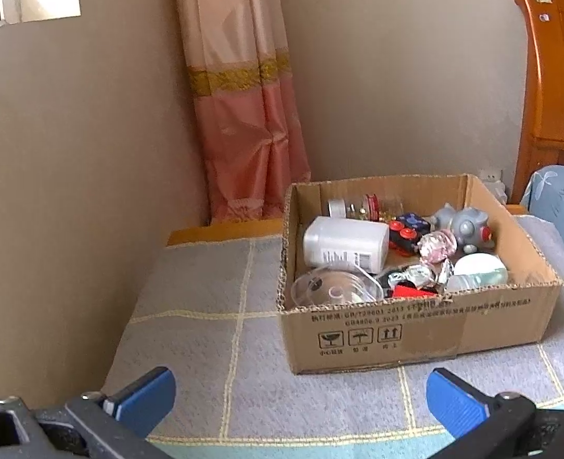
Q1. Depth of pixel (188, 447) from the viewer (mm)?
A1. Somewhere near 271 mm.

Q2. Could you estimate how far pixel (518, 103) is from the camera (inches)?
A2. 40.3 in.

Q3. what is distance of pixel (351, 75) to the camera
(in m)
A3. I'd say 1.060 m.

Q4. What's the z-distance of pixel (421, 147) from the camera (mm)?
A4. Depth: 1150 mm.

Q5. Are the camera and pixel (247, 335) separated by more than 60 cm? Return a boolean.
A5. False

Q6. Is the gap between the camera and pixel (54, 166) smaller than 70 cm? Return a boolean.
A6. True

